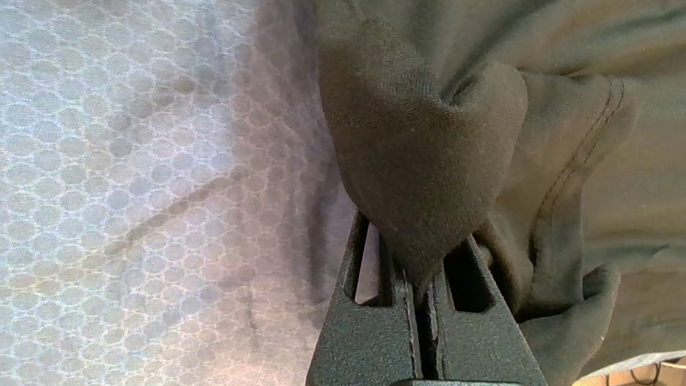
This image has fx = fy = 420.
Q1. Under 7 centimetres from the camera, point (60, 148)?
A1. no

Q2. Which object has the greater depth, point (197, 312) or point (131, 9)?
A2. point (197, 312)

Q3. What's the depth to point (290, 94)? Report lengths in centimetres.
A3. approximately 16.1 centimetres

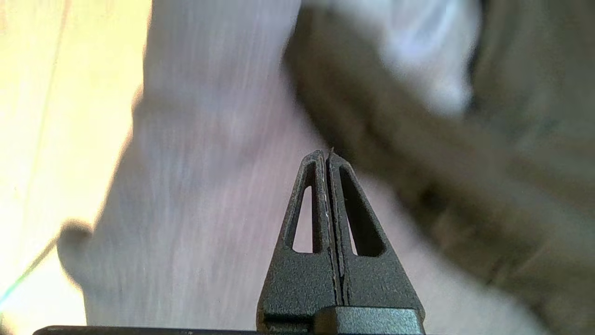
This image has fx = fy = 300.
Q4. Under 9 centimetres from the camera, point (141, 125)?
A4. no

Q5. Which object has the greater depth, point (442, 32) or point (160, 270)?
A5. point (442, 32)

Q6. What's the depth to point (89, 264)? Report lengths in centimetres.
A6. approximately 18.9 centimetres

